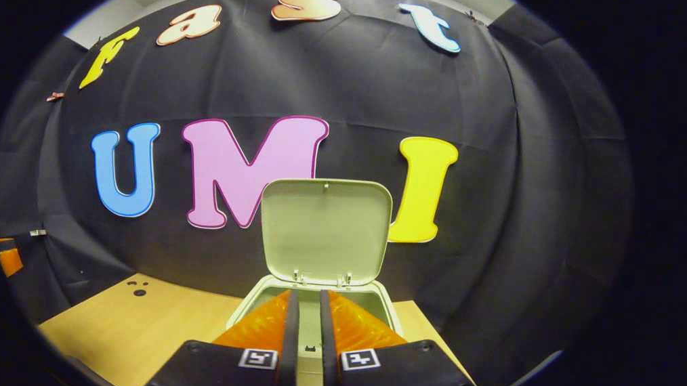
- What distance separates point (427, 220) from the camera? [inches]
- around 21.3 in
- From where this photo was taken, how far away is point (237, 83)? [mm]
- around 402 mm
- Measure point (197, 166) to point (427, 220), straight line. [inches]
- around 23.4 in
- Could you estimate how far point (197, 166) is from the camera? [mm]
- around 423 mm
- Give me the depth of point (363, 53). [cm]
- around 43.1 cm
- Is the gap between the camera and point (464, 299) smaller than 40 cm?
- no
